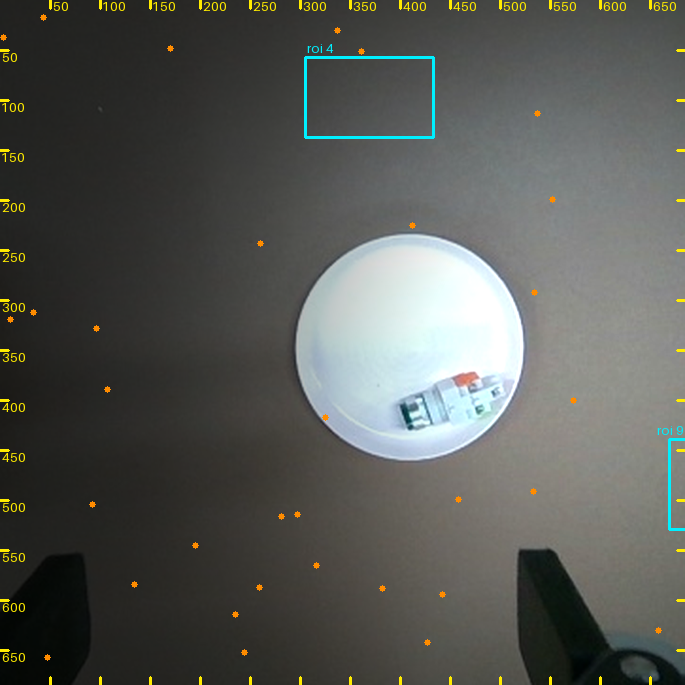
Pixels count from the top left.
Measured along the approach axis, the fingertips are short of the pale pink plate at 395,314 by 44.0 centimeters.
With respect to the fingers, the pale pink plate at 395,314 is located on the right.
